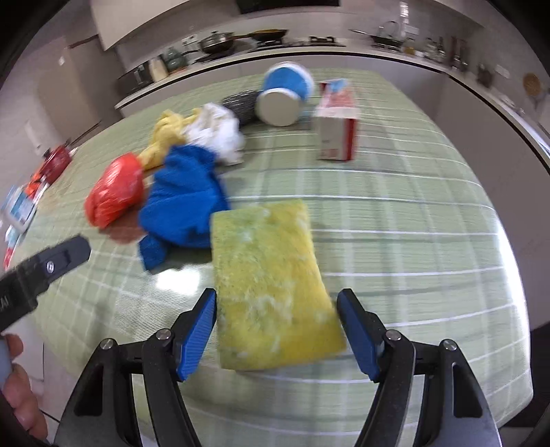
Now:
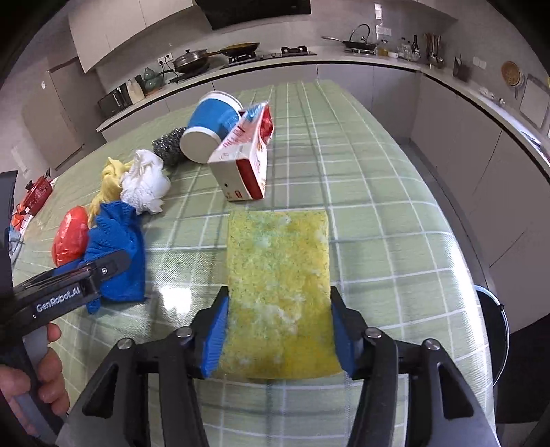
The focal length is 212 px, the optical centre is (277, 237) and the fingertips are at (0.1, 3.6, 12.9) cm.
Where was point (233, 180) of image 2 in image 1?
[335, 137]
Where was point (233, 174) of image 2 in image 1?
[338, 132]
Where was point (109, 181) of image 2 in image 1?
[170, 131]
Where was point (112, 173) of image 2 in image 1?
[171, 124]
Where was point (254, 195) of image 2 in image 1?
[350, 155]
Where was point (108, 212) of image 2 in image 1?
[185, 154]
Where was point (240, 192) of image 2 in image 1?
[337, 151]
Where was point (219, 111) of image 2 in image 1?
[295, 79]
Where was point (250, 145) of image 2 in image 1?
[352, 109]
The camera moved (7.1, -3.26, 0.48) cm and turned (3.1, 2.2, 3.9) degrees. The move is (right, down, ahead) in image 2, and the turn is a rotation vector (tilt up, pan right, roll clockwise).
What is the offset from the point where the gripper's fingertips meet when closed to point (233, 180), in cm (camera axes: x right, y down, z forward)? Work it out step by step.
In image 1: (335, 137)
Lens distortion: too large to triangulate
Depth by eye ≈ 15.9 cm
Right of the camera ≈ -3.5 cm
Down from the camera ≈ -4.4 cm
From the fingertips = (right, down, depth) - fingertips = (-3.5, -4.4, 15.9) - (0.1, 3.6, 12.9) = (-3.6, -8.0, 3.0) cm
Between the fingers? no
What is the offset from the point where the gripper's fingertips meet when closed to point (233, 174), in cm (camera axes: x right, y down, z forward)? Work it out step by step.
In image 1: (338, 132)
Lens distortion: too large to triangulate
Depth by eye ≈ 15.4 cm
Right of the camera ≈ -3.3 cm
Down from the camera ≈ -4.8 cm
From the fingertips = (right, down, depth) - fingertips = (-3.3, -4.8, 15.4) - (0.1, 3.6, 12.9) = (-3.4, -8.4, 2.5) cm
Between the fingers? no
